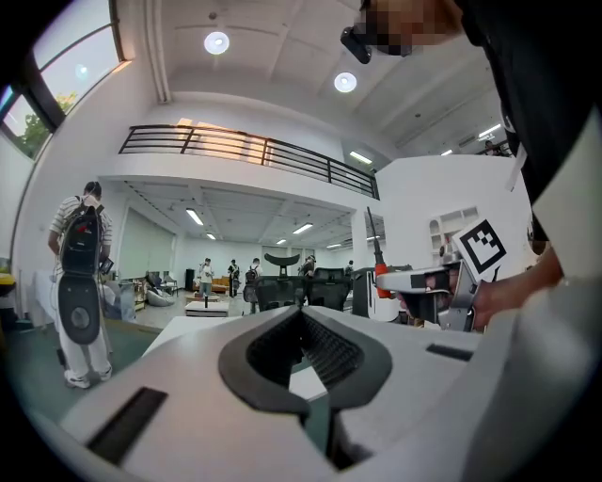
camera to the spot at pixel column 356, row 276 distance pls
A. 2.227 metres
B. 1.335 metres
A. 2.227 metres
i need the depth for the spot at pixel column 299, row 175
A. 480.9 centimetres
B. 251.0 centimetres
B. 251.0 centimetres
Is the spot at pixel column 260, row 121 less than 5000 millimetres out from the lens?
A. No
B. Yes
B. Yes
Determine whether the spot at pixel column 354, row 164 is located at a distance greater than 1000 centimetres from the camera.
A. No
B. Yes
A. No
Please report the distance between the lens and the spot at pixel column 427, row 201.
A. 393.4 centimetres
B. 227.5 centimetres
B. 227.5 centimetres
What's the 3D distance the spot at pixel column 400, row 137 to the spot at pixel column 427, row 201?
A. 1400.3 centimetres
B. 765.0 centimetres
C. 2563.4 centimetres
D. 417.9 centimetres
D. 417.9 centimetres
